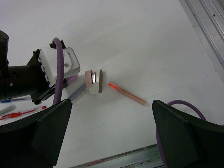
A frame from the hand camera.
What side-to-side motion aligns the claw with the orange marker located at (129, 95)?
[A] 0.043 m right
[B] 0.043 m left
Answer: [A] 0.043 m right
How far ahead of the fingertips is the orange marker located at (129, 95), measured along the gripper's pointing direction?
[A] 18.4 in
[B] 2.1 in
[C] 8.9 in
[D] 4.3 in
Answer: [D] 4.3 in
